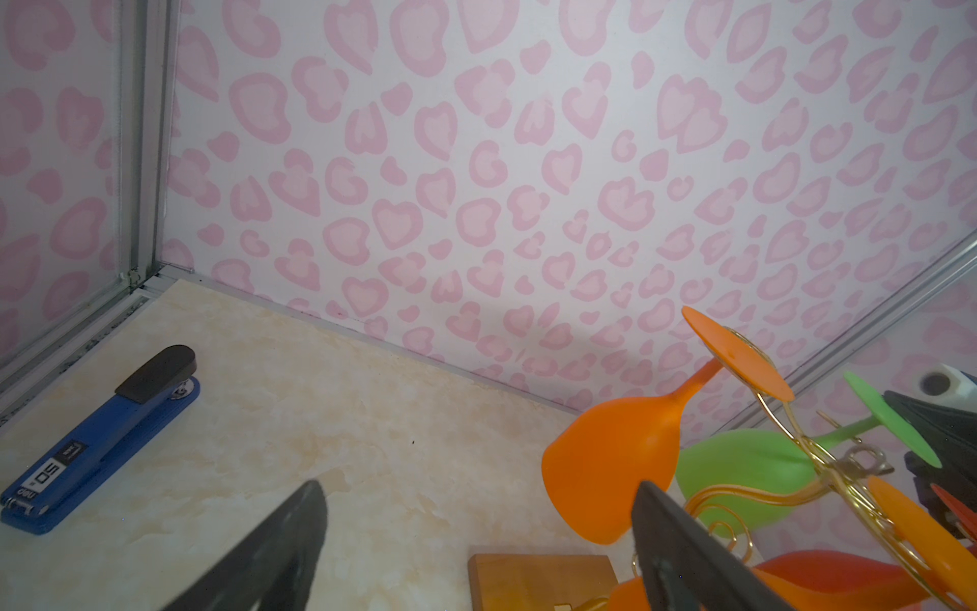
Compute the lateral displacement of the blue stapler seen at (100, 438) from the center of the fingertips. I need it in inches. Return JSON. Positive means right. -> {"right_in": -12.0}
Along the approach direction, how far must the gripper still advance to reach the blue stapler seen at (100, 438) (inches)? Return JSON. -> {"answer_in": 5.4}
